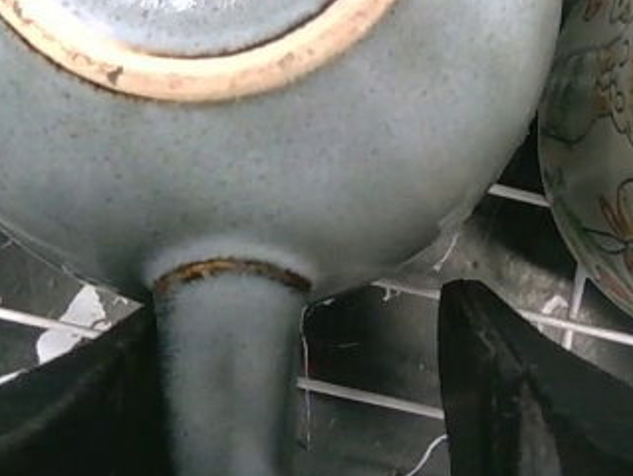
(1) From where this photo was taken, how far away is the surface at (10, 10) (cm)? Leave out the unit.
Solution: 8.5
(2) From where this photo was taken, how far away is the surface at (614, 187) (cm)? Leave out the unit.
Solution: 12.2
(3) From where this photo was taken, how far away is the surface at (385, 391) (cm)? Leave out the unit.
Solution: 22.3
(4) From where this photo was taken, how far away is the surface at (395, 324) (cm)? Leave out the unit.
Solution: 22.1
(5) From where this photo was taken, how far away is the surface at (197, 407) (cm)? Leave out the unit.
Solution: 10.1
